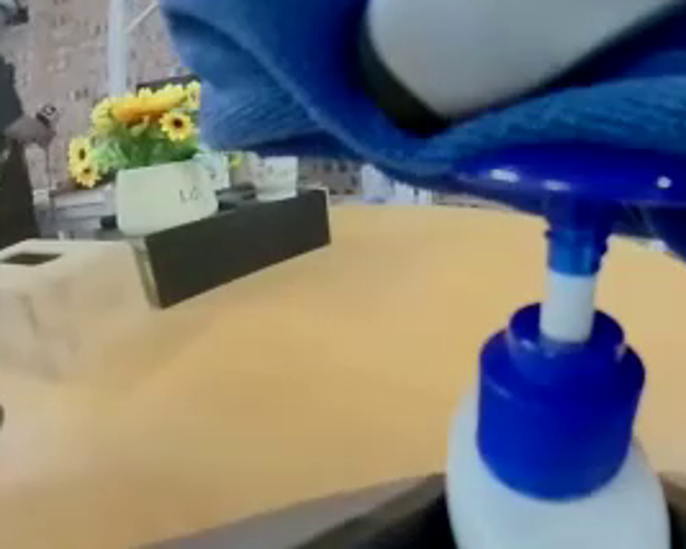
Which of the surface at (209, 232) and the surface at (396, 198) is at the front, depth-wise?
surface at (209, 232)

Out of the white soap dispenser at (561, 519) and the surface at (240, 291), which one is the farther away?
surface at (240, 291)

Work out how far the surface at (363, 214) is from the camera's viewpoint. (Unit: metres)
0.762

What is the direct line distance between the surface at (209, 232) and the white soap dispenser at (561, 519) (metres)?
0.459

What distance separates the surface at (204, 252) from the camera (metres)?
0.462

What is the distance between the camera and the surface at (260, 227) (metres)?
0.506

